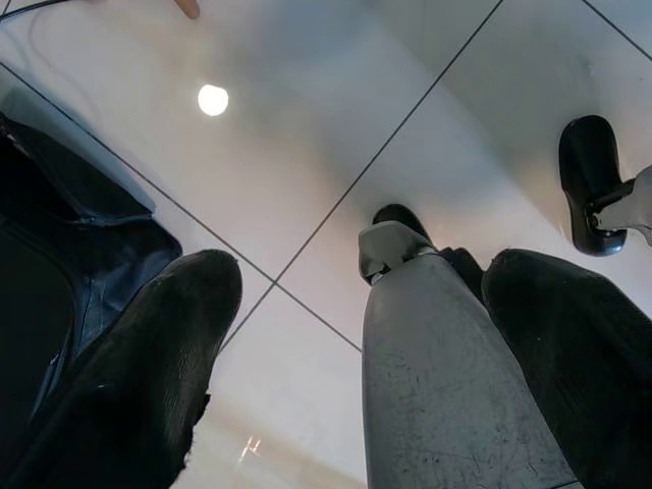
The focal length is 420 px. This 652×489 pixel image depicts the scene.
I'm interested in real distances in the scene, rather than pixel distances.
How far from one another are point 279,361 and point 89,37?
586 millimetres

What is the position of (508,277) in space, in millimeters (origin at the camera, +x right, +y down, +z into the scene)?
(41, 7, 95)

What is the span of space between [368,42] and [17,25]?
526 millimetres

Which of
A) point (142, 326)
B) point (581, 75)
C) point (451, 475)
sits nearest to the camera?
point (142, 326)

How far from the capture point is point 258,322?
0.693 meters

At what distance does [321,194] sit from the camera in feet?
2.069

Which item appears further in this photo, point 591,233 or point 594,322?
point 591,233

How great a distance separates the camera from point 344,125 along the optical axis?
603 mm

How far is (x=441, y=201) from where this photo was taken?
617mm

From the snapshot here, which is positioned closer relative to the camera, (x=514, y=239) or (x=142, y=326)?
(x=142, y=326)

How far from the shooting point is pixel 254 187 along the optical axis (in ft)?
2.086

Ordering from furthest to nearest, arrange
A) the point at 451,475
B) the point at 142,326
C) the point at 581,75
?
the point at 581,75 > the point at 451,475 > the point at 142,326

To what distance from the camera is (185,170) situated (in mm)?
639

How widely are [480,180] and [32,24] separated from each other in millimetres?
708

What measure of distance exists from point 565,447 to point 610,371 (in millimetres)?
20

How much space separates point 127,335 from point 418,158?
1.915 ft

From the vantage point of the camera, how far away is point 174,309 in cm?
7.2

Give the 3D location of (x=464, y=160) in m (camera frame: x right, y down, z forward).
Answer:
(0.195, -0.125, 0.602)

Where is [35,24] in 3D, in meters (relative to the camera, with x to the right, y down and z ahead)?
(-0.442, -0.331, 0.613)

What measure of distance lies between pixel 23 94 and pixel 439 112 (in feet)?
2.086

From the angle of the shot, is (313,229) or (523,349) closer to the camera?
(523,349)

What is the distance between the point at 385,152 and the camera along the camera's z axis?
0.608 meters

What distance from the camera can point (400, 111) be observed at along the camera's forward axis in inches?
23.34
